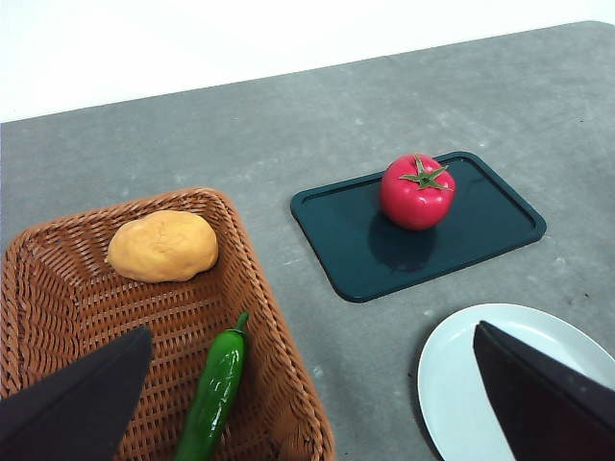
The green pepper is the target; the vertical direction the orange rounded fruit located at (x=162, y=245) needs to travel in the image is down.
Looking at the orange rounded fruit located at (x=162, y=245), you'd find the gripper off to the right in this shot.
The sideways direction that takes the gripper toward the green pepper is left.
